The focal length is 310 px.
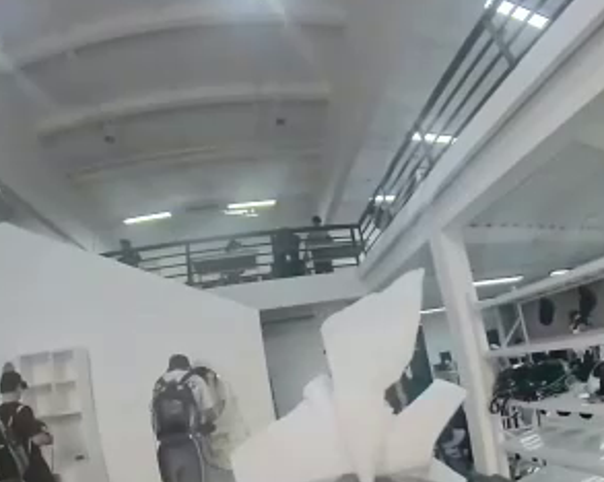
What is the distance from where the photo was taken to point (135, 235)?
8002 mm

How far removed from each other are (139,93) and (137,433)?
203.05 inches

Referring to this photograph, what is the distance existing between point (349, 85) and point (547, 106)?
4347 mm

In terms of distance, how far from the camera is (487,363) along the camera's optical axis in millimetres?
2302

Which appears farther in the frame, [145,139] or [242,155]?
[242,155]

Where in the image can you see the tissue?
(382, 375)

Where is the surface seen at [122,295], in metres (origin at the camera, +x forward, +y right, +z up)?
(3.156, -1.914, -0.494)

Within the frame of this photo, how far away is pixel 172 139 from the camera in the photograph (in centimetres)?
618.2

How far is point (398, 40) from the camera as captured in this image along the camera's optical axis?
13.375ft

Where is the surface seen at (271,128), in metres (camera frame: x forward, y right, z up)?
(6.417, -0.641, 2.252)

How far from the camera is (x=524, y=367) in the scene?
1973 mm

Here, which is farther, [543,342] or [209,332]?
[209,332]

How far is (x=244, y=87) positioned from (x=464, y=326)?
5.221 m

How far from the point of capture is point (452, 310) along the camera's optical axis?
2.582m

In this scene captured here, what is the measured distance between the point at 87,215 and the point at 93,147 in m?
2.011

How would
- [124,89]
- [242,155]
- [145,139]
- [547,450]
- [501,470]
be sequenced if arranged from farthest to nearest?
[242,155], [145,139], [124,89], [501,470], [547,450]

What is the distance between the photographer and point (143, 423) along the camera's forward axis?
266.7 cm

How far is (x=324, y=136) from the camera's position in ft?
22.439
